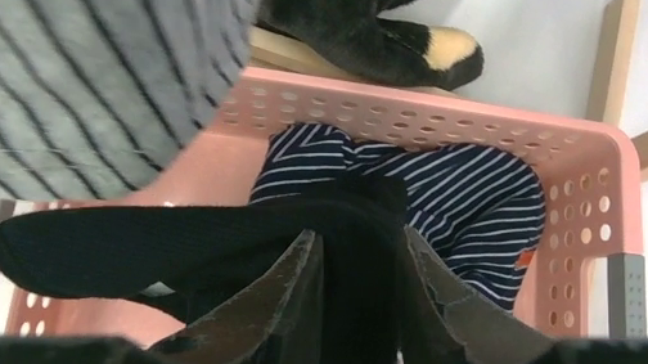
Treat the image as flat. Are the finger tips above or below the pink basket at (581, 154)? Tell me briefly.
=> The finger tips appear below the pink basket at (581, 154) in the image.
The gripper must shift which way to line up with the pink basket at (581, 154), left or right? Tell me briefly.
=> Horizontally, the pink basket at (581, 154) is offset from the gripper to the right.
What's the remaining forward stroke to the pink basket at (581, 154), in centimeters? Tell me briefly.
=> To be level with the pink basket at (581, 154), the gripper must still advance 11.7 centimeters.
